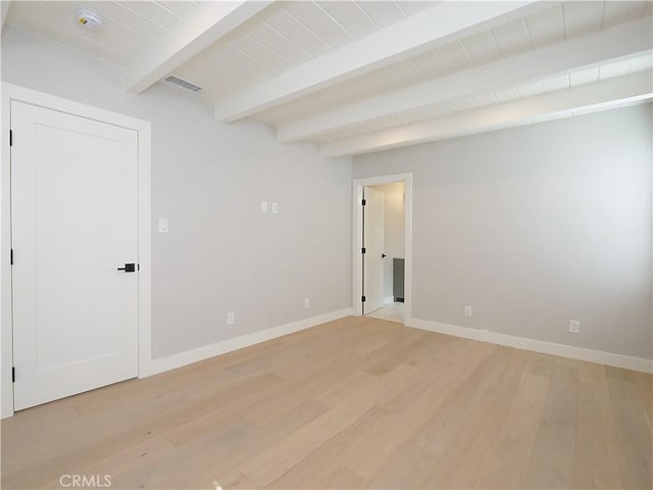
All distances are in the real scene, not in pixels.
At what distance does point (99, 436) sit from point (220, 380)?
93 cm

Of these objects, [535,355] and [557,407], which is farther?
[535,355]

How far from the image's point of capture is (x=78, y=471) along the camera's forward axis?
5.50 feet

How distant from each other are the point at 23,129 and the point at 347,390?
10.0 feet

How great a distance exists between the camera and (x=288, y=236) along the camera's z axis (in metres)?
4.10

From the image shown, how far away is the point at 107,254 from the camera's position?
259cm

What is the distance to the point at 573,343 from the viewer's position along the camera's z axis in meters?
3.30

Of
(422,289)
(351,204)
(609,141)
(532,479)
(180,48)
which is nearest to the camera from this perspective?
(532,479)

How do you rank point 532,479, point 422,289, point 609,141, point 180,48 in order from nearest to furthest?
point 532,479, point 180,48, point 609,141, point 422,289

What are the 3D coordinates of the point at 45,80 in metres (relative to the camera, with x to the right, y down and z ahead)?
(-2.03, -1.19, 2.27)

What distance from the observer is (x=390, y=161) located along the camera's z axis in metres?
4.62

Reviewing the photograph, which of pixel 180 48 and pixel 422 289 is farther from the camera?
pixel 422 289

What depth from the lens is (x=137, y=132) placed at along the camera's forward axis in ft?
8.95

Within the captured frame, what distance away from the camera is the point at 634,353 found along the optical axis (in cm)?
301

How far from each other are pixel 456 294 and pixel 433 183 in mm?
1500

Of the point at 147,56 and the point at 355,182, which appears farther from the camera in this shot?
the point at 355,182

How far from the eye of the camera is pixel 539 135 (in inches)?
137

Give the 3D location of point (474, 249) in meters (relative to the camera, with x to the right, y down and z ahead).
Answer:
(1.86, 0.06, 3.93)

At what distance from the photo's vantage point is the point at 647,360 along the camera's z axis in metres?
2.94

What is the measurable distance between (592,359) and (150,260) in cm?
441

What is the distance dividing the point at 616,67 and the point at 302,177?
321cm

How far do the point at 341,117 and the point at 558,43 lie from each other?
6.05ft

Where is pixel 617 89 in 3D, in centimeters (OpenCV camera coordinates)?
(242, -129, 261)
